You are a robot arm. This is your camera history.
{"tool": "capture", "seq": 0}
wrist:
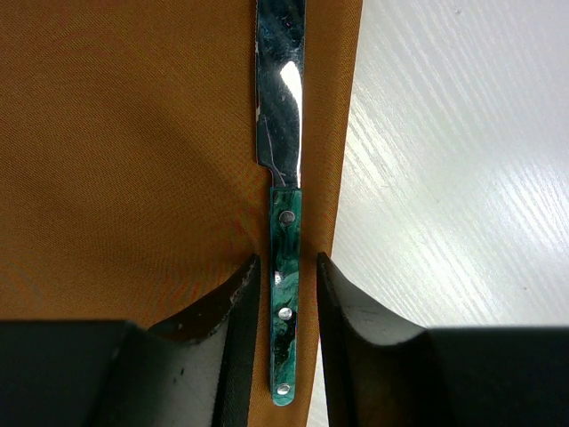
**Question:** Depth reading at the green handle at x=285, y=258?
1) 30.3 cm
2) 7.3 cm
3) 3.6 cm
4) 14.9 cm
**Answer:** 4

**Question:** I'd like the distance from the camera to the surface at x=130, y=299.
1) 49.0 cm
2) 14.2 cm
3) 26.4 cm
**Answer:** 2

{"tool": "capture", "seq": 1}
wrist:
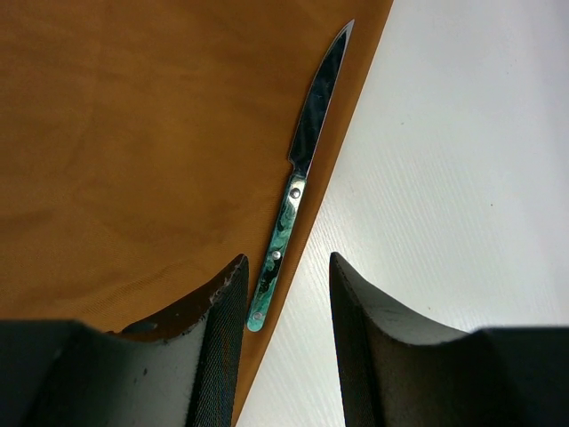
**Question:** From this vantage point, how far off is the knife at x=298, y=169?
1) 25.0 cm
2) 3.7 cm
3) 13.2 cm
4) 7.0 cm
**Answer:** 1

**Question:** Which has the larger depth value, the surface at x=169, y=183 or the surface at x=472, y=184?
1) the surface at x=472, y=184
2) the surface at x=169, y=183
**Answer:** 1

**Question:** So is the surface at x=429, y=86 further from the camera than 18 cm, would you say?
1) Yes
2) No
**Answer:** 1

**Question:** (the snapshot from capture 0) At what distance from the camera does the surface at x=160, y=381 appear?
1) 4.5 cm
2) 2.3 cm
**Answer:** 1

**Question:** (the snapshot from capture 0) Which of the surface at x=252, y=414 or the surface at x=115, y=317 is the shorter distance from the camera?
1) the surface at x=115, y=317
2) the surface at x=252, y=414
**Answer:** 1

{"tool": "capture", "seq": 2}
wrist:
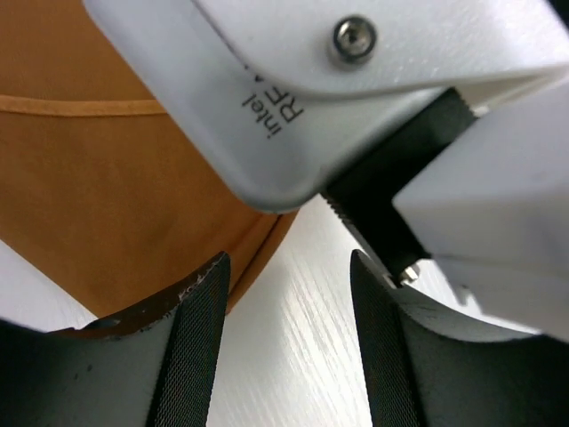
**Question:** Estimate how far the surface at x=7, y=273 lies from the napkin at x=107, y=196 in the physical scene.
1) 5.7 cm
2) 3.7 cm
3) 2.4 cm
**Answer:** 1

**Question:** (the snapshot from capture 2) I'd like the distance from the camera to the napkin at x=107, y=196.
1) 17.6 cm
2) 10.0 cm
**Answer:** 1

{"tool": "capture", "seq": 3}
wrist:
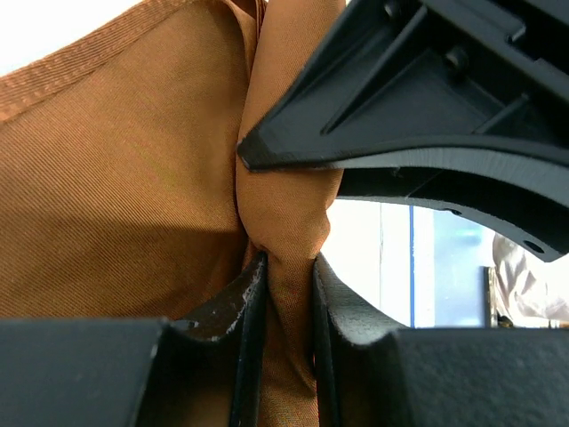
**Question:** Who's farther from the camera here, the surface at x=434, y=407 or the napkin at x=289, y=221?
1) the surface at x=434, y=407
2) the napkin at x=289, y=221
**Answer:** 2

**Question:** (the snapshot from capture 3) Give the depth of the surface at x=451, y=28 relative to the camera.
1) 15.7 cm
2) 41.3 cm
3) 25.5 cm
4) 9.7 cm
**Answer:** 4

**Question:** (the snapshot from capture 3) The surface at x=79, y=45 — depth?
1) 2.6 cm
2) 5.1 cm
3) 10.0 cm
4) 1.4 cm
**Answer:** 3

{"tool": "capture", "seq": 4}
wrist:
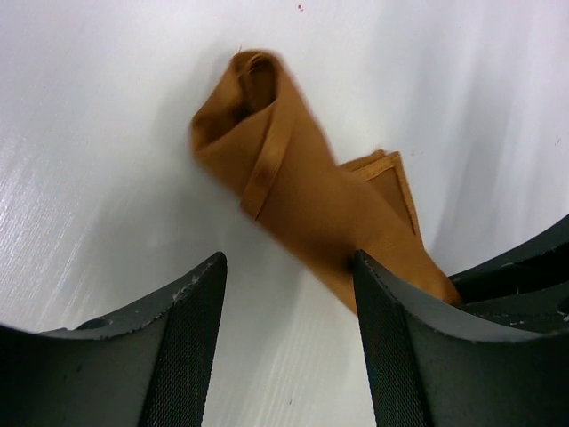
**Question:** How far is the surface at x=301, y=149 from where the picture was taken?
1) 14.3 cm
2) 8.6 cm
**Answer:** 1

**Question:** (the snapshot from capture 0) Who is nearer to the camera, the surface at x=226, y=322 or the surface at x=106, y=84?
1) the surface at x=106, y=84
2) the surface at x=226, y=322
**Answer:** 2

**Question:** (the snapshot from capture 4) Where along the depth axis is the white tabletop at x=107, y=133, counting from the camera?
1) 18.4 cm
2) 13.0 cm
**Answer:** 2

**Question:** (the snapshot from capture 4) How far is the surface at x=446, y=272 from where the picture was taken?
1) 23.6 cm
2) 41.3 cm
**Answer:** 1

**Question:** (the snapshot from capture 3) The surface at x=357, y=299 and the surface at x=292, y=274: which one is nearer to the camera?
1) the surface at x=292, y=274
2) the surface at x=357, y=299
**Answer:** 2

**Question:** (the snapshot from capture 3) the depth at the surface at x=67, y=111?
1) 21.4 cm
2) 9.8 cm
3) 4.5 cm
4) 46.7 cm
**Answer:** 2

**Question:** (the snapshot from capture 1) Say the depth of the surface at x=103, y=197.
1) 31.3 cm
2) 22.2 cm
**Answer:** 2

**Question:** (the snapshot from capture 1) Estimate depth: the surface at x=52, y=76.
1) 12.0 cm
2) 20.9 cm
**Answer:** 2

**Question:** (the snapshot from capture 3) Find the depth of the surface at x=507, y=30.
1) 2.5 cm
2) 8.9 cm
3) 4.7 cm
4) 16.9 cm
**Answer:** 2

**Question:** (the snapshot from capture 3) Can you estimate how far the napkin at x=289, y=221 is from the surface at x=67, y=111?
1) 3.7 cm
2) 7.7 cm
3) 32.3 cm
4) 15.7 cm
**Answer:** 2

